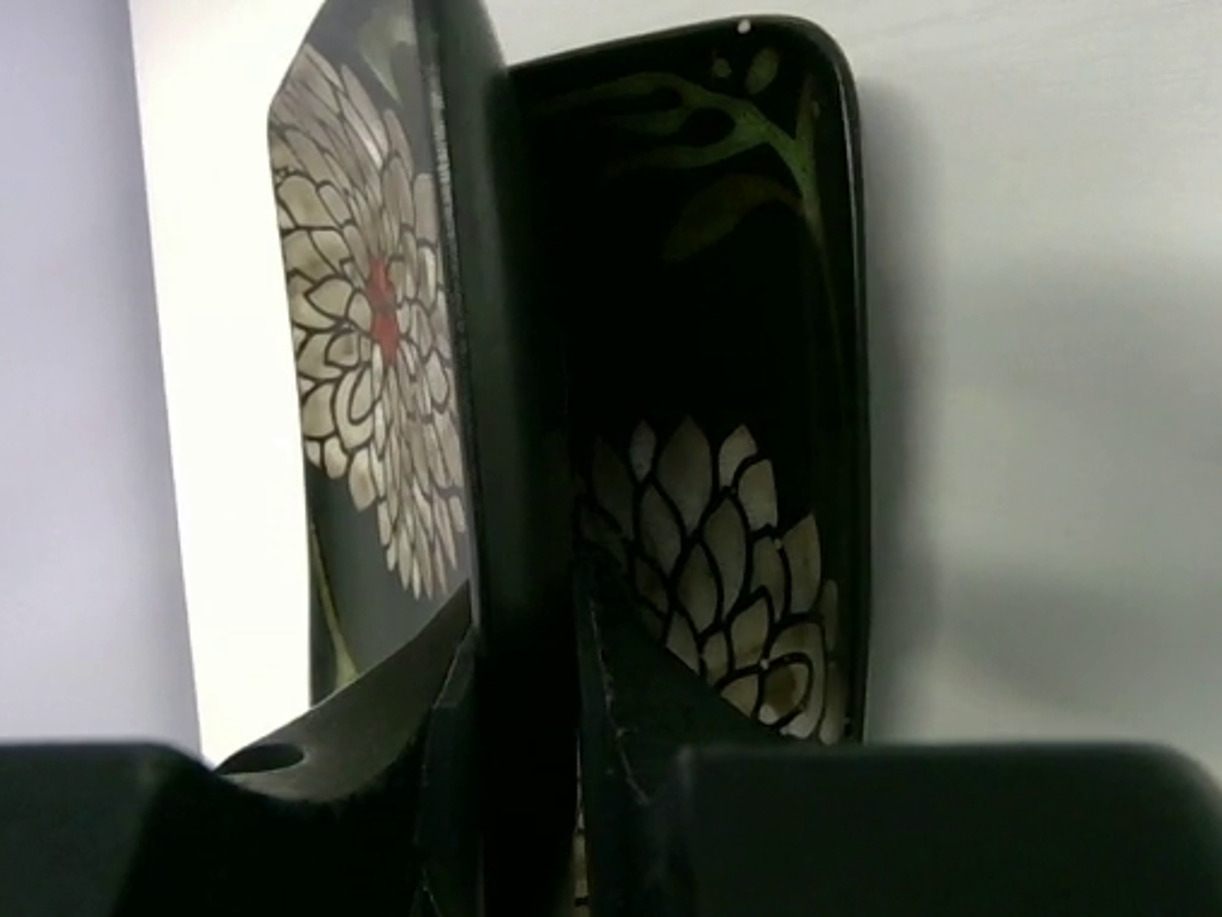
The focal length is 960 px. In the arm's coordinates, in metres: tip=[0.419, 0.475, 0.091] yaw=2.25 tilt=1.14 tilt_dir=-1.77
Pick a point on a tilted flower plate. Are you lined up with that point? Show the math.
Tilted flower plate: at (369, 330)
Where the gripper would land, going straight down: (684, 554)
Gap right in the image ≈ -0.068 m
Gap up in the image ≈ 0.040 m
Image right, in the arm's axes = (cos(yaw), sin(yaw)) = (cos(2.25), sin(2.25)) = (-0.628, 0.778)
Image up, in the arm's axes = (-sin(yaw), cos(yaw)) = (-0.778, -0.628)
Move = gap right × image right + gap up × image up = -0.068 × (-0.628, 0.778) + 0.040 × (-0.778, -0.628) = (0.012, -0.078) m
Goal = tip + move = (0.419, 0.475) + (0.012, -0.078) = (0.431, 0.397) m
Length of the move = √(0.012² + (-0.078)²) = 0.079 m
Lined up (within 0.02 m)? 0.079 ≥ 0.02, so no
